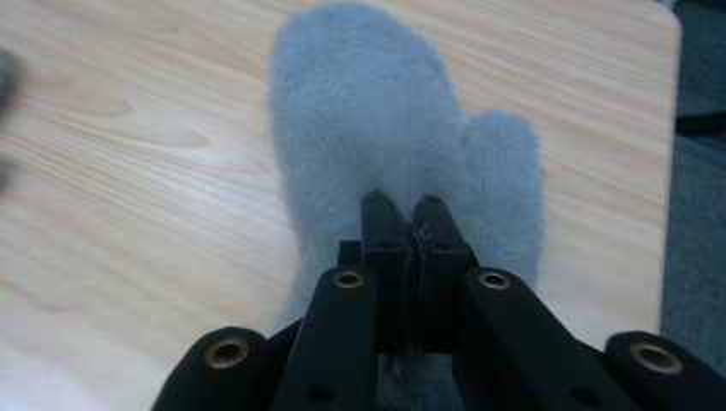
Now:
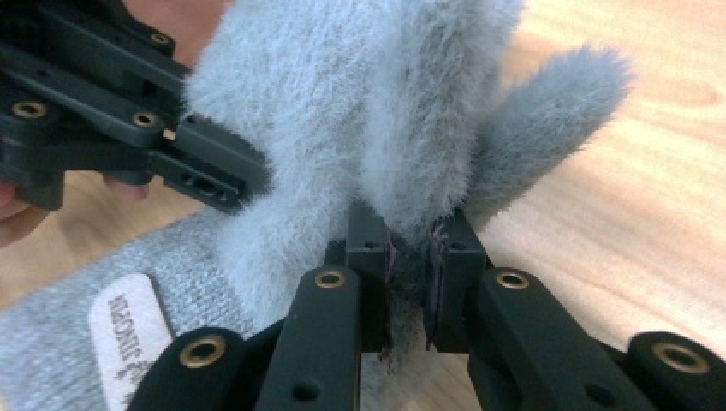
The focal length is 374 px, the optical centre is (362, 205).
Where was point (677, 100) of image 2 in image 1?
[105, 114]
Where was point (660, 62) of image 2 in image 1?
[107, 84]
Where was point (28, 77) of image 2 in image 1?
out of view
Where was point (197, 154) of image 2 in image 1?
moved
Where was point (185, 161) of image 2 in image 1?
moved
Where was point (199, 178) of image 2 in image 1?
moved
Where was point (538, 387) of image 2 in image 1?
on the gripper
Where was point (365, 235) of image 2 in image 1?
moved
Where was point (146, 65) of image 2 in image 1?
out of view
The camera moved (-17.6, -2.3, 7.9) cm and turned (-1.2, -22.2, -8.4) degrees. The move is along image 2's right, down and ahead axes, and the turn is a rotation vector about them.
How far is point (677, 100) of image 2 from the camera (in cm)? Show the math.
In image 1: (105, 114)
Lens distortion: small
With the camera's turn undone = (105, 114) rotated by (1.2, 22.2, 8.4) degrees = (293, 98)
Disparity in x = 293 - 677 = -384 px
Pixels from centre = 293 - 362 = -69 px
Depth = (focal length * move right - pixels from centre * move ahead) / disparity = (374 * (-17.6) - (-69) * 7.9) / (-384) = (-6582.4 - (-545.1)) / (-384) = -6037.3 / (-384) = 15.7 cm
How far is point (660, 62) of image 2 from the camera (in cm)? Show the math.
In image 1: (107, 84)
Lens distortion: small
With the camera's turn undone = (107, 84) rotated by (1.2, 22.2, 8.4) degrees = (297, 73)
Disparity in x = 297 - 660 = -363 px
Pixels from centre = 297 - 362 = -65 px
Depth = (focal length * move right - pixels from centre * move ahead) / disparity = (374 * (-17.6) - (-65) * 7.9) / (-363) = (-6582.4 - (-513.5)) / (-363) = -6068.9 / (-363) = 16.7 cm
